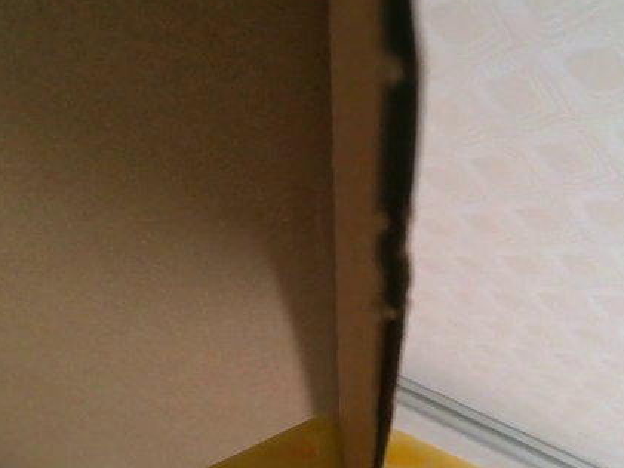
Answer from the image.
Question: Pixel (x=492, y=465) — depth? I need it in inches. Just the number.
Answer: 29.9

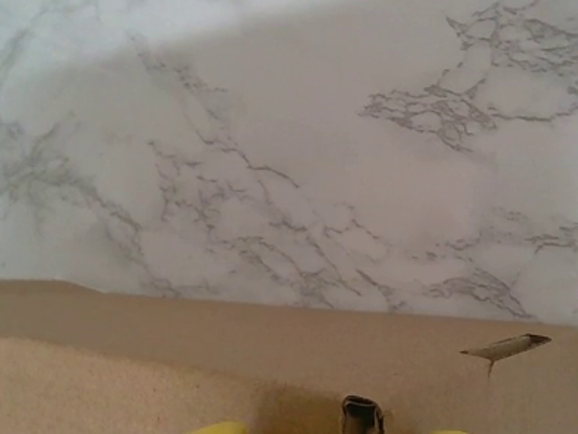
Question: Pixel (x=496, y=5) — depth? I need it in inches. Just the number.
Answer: 9.5

